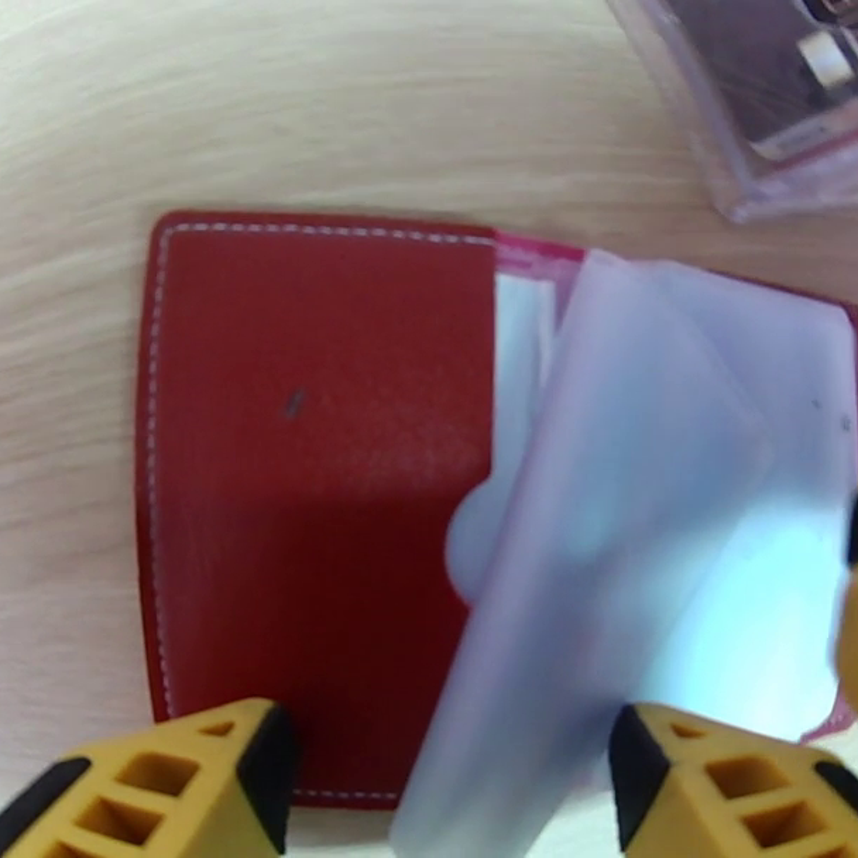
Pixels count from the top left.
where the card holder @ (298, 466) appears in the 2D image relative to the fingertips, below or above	above
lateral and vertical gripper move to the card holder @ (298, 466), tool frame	left by 2.6 cm and up by 3.7 cm
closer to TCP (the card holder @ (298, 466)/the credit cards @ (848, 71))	card holder
